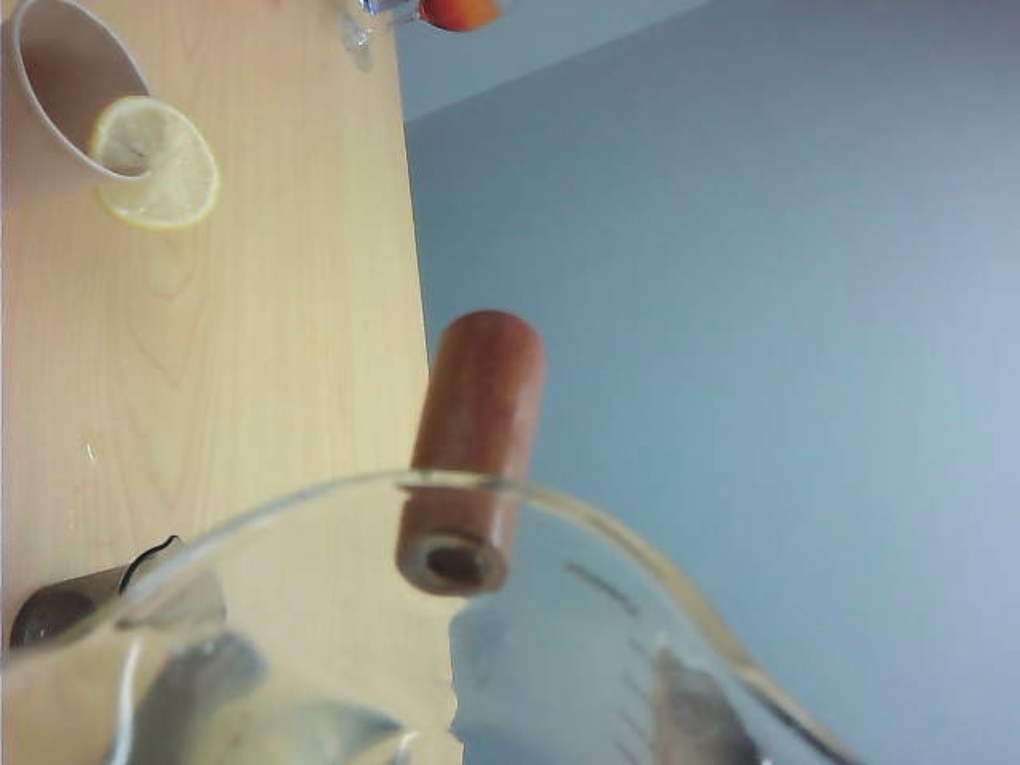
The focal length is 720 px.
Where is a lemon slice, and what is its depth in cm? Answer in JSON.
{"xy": [144, 136], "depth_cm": 31.6}
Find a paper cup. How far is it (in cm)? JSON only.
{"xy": [69, 64], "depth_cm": 32.1}
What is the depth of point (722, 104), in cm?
203.7
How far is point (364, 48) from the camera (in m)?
0.91
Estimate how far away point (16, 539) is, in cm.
31.4
